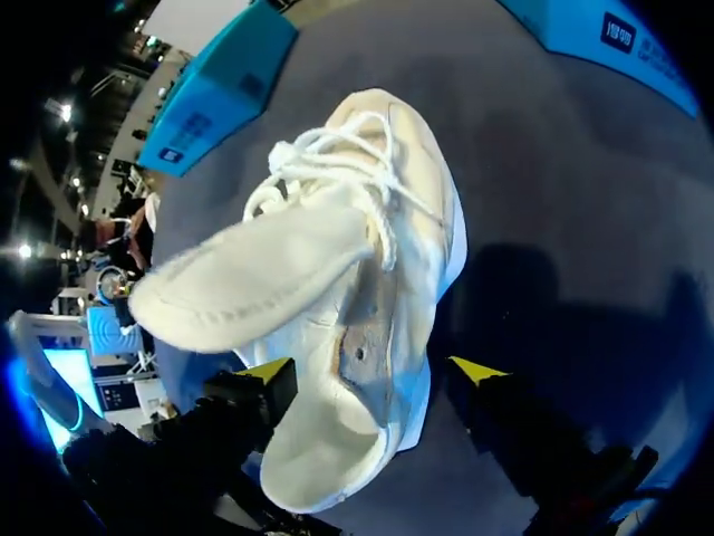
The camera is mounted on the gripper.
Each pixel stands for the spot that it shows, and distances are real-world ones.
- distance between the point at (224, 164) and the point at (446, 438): 47.1 centimetres
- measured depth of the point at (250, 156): 27.3 centimetres
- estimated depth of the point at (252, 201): 10.4 centimetres
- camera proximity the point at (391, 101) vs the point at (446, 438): The point at (391, 101)
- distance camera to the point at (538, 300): 13.6 centimetres
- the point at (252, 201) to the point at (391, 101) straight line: 10.9 centimetres
